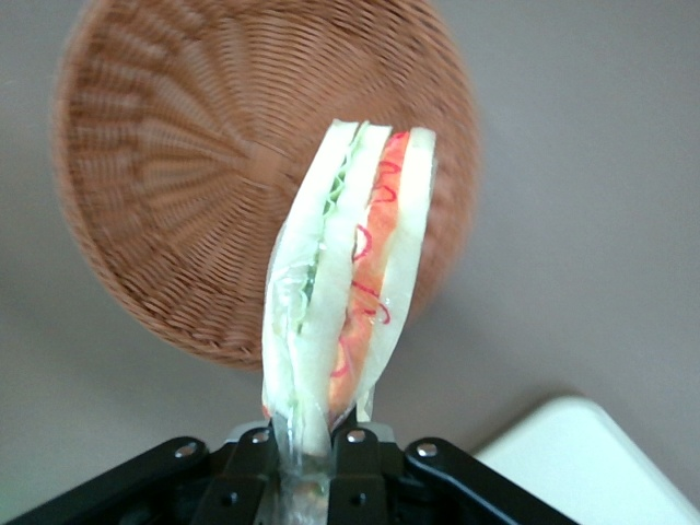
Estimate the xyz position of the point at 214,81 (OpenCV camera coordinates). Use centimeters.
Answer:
(-10.4, -14.0, 31.7)

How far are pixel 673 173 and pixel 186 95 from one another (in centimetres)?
36.1

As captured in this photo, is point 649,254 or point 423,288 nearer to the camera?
point 423,288

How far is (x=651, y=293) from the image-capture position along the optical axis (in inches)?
12.55

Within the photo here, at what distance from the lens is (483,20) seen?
29.6 cm

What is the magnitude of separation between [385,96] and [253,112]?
0.100 m

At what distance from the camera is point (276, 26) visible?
30.2 cm

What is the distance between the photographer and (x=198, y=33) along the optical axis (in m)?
0.307

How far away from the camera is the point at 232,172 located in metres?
0.329

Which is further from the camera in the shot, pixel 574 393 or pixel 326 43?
pixel 574 393

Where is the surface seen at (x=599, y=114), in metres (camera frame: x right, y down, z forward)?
(0.175, -0.109, 0.299)

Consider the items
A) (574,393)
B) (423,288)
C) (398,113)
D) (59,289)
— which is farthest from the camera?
(59,289)

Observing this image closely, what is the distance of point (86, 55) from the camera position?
28.4cm

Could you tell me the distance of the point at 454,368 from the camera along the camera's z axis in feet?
1.143

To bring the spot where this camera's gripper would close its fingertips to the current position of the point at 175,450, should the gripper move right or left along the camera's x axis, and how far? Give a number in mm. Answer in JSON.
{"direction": "left", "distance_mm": 33}

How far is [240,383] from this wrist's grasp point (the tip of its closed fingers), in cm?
23.4

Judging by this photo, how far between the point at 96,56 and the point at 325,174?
0.758 feet

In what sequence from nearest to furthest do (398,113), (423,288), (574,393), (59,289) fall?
(423,288), (398,113), (574,393), (59,289)

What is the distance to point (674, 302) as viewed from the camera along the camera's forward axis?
318 mm

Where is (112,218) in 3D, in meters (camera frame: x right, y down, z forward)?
(-0.184, -0.038, 0.323)

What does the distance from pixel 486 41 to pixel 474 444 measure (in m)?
0.317

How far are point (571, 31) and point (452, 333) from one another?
0.233 m

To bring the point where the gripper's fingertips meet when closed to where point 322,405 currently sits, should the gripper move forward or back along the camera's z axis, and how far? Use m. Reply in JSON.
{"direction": "back", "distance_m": 0.035}

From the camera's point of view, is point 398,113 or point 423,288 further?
point 398,113

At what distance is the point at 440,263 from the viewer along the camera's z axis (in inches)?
10.92

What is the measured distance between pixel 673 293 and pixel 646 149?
0.110m

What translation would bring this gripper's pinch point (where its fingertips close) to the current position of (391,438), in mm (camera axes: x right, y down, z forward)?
(23, -2, -37)
